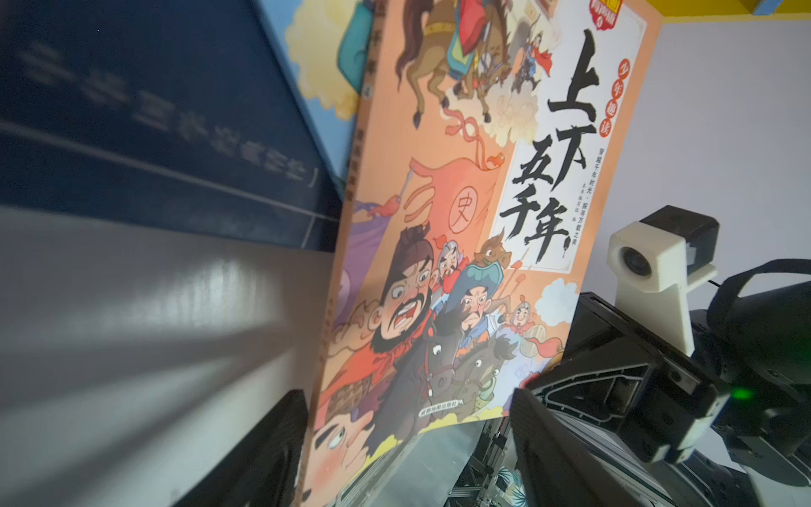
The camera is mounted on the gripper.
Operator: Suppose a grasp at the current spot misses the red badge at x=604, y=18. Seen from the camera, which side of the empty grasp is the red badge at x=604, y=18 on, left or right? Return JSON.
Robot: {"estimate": "right"}
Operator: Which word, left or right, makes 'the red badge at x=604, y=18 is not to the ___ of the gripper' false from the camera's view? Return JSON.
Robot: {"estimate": "right"}
